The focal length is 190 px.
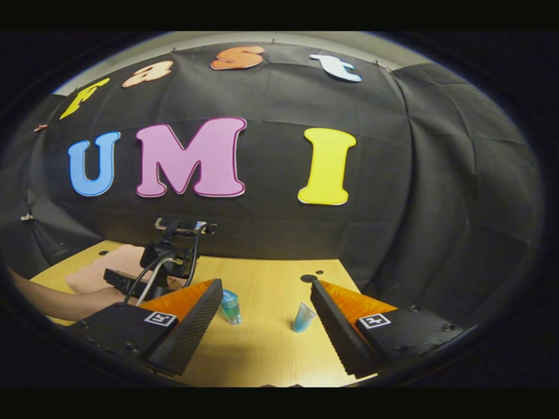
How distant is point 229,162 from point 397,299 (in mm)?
897

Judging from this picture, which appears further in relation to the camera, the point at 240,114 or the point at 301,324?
the point at 240,114

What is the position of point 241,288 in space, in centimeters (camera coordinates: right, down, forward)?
(-10.7, 26.1, 48.1)

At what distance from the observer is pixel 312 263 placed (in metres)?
0.662

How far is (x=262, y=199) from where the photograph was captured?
557 mm

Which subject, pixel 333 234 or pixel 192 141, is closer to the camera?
pixel 192 141

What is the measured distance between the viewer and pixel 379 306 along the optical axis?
0.290 ft

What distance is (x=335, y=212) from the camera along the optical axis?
60.4 centimetres

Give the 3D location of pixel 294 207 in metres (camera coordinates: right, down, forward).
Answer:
(0.047, -0.007, 0.580)

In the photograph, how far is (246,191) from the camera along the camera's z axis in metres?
0.543

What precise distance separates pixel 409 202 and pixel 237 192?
2.200ft

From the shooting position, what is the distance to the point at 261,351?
0.864 ft

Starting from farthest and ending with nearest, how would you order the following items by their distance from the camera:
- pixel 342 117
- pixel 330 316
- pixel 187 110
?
pixel 342 117, pixel 187 110, pixel 330 316

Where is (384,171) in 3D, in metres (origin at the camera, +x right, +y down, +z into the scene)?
(0.384, -0.156, 0.586)

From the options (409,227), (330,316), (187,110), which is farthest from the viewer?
(409,227)

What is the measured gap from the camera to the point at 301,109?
19.32 inches

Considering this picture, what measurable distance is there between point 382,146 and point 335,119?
21.2 cm

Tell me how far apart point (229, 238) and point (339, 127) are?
0.552 metres

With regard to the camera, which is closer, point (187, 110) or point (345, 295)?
point (345, 295)

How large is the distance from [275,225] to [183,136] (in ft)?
1.435

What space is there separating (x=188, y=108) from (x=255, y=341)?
0.732 meters

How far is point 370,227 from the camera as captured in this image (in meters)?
0.647

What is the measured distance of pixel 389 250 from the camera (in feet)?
2.271
